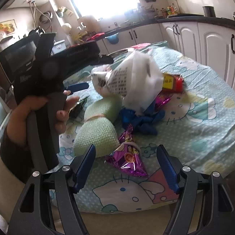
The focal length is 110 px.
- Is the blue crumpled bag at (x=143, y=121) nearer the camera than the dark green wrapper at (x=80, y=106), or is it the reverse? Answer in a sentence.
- Measured from the camera, the closer of the blue crumpled bag at (x=143, y=121) and the dark green wrapper at (x=80, y=106) is the blue crumpled bag.
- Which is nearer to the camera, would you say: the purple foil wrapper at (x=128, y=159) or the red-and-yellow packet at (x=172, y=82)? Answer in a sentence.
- Between the purple foil wrapper at (x=128, y=159) and the red-and-yellow packet at (x=172, y=82), the one that comes first in depth is the purple foil wrapper.
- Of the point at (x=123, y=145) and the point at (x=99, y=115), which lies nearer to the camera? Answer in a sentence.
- In the depth comparison of the point at (x=123, y=145) and the point at (x=99, y=115), the closer one is the point at (x=123, y=145).
